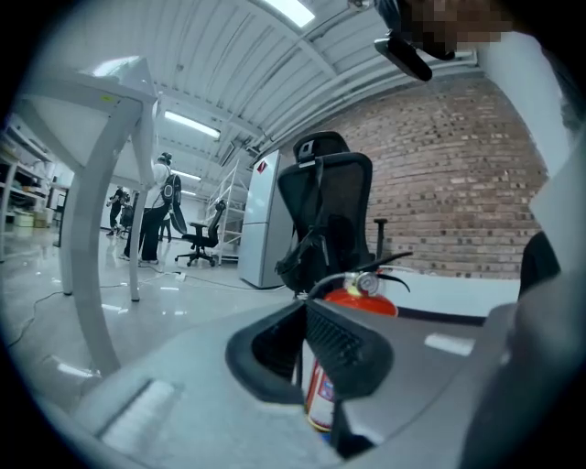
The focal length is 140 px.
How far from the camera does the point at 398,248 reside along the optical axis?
3.116 ft

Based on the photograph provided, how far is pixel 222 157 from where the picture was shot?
10.731ft

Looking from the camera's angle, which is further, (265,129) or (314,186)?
(265,129)

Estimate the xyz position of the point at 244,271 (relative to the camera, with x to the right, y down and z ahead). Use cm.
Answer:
(-61.4, 44.5, 143.6)

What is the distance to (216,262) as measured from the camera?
7.247 ft

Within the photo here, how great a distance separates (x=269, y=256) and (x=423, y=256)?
1298 mm

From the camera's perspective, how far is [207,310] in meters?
0.70

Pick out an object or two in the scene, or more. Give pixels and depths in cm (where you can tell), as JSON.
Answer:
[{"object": "extinguisher", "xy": [363, 298], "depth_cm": 18.0}, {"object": "black office chair", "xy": [325, 211]}]

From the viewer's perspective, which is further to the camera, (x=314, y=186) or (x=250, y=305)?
(x=250, y=305)

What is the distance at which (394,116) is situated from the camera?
1.04 meters

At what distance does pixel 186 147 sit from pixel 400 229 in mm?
5092

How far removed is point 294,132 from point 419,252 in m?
2.57

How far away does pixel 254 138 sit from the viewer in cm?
268.8

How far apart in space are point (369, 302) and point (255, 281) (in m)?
1.28

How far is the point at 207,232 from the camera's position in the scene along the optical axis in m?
2.05

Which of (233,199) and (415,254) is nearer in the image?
(415,254)

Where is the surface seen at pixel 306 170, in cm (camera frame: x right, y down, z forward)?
(3.1, -27.9, 60.3)

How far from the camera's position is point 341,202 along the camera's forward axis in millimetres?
617
